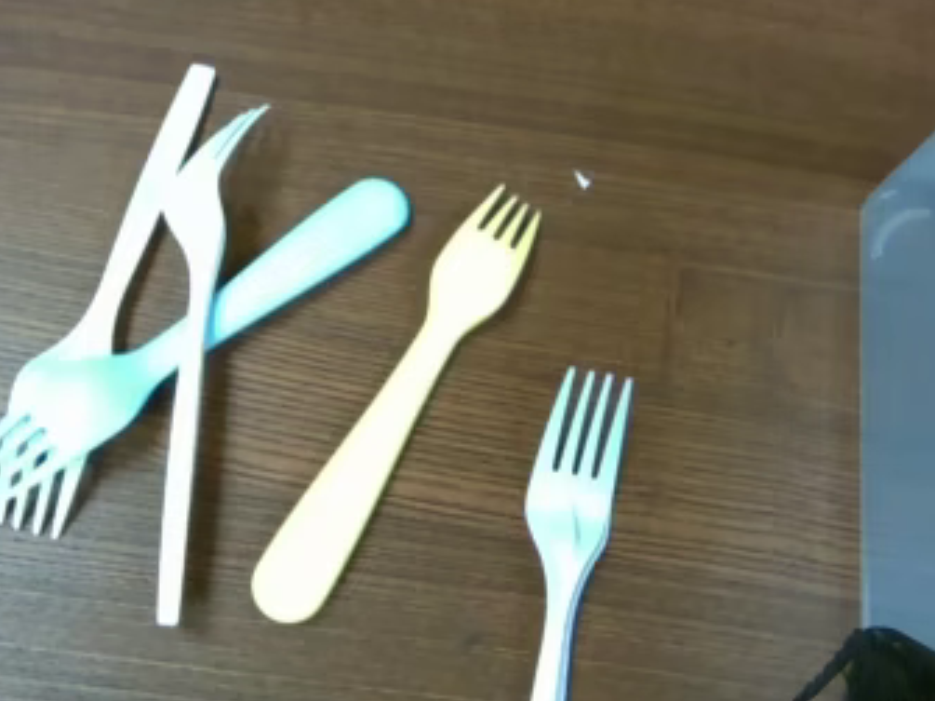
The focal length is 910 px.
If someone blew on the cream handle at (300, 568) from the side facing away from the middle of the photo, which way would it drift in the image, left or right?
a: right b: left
a
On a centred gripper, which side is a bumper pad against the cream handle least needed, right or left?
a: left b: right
b
